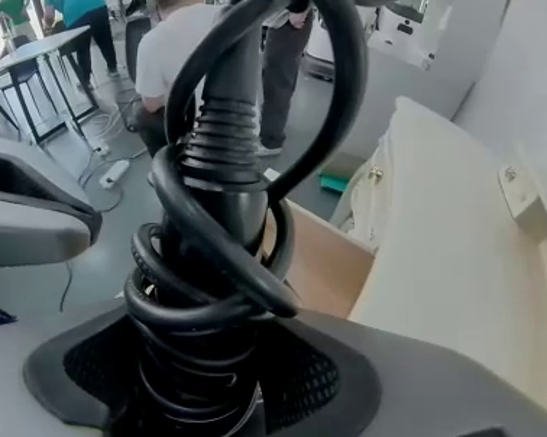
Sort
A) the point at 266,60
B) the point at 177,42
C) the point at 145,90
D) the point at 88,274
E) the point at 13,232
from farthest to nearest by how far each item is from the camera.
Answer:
the point at 266,60, the point at 88,274, the point at 145,90, the point at 177,42, the point at 13,232

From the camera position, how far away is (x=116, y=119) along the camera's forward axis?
138.4 cm

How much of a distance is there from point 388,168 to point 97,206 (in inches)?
53.32

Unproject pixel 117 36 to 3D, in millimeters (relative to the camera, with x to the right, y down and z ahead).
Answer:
(-1875, -2388, 1739)

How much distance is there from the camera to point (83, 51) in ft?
4.141

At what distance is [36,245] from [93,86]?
9.343 ft

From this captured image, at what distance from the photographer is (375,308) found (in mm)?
221

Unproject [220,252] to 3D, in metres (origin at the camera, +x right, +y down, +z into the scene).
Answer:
(-0.015, 0.010, 0.062)

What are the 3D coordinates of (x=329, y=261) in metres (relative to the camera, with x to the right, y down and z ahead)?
(0.088, 0.067, 0.358)

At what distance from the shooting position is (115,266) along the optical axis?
0.874 meters

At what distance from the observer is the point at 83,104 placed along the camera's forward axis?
1.367m

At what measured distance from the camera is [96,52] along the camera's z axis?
5.051 feet

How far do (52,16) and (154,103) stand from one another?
2.291 m

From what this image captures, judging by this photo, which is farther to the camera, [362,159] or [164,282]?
[362,159]

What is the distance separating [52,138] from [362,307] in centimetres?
228.9

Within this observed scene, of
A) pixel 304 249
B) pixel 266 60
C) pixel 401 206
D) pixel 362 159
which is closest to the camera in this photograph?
pixel 401 206

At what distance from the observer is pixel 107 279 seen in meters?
0.833

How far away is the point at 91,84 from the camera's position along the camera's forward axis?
62.96 inches

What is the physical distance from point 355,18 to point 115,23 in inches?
134.10

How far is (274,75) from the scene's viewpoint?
106.5cm

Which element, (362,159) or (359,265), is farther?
(362,159)

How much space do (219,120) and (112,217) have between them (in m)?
1.259

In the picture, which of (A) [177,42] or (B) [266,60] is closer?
(A) [177,42]
